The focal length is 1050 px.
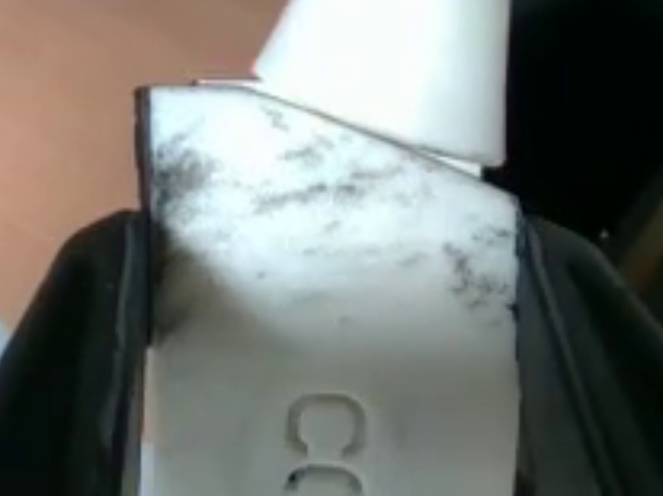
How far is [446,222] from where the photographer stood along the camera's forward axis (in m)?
0.120

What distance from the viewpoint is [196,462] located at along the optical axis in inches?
4.82

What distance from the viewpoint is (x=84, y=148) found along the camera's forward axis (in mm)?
520

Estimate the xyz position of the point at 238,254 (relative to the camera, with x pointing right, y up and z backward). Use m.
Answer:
(-0.011, -0.001, -0.120)

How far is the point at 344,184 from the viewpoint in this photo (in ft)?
0.391

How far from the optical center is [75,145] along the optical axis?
523 millimetres

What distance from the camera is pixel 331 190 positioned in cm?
11.9

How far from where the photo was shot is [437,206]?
12.0 centimetres

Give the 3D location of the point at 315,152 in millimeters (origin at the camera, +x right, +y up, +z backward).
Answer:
(-2, 11, -119)

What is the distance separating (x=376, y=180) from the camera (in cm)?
11.9

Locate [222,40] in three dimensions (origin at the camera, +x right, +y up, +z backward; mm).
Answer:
(-57, 105, -530)

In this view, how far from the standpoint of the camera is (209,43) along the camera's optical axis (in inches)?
20.92
